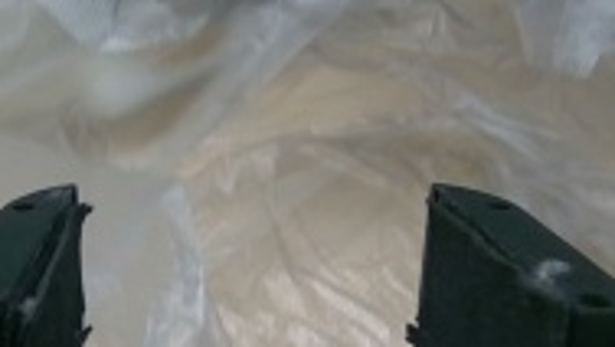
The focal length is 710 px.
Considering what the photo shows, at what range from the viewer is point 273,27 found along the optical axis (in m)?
0.284

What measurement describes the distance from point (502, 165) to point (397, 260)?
0.217ft

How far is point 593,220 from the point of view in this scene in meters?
0.308

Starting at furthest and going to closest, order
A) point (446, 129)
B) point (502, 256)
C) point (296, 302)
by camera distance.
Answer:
point (446, 129) → point (296, 302) → point (502, 256)

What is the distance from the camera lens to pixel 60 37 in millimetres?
188

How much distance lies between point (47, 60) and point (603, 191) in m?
0.222

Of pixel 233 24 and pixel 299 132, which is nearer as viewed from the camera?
pixel 233 24

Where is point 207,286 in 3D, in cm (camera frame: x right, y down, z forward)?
(-3.8, 4.2, 26.2)

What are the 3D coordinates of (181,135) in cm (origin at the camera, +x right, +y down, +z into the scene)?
(-5.2, -1.5, 28.8)

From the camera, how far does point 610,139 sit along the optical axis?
0.288m

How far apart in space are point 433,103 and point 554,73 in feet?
0.158

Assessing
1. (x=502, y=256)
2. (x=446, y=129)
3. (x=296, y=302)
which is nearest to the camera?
(x=502, y=256)

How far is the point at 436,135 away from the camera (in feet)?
1.080

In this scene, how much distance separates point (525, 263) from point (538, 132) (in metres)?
0.230

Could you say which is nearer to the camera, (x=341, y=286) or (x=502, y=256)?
(x=502, y=256)

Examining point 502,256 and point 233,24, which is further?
point 233,24

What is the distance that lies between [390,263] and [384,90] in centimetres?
7.8

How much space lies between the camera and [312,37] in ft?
0.962

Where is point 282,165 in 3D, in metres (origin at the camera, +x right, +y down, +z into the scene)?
(-0.012, -0.004, 0.322)

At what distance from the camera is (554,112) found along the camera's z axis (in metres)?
0.295

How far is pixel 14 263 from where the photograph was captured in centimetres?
7.5

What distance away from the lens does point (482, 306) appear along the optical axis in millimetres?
91

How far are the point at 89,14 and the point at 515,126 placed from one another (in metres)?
0.189
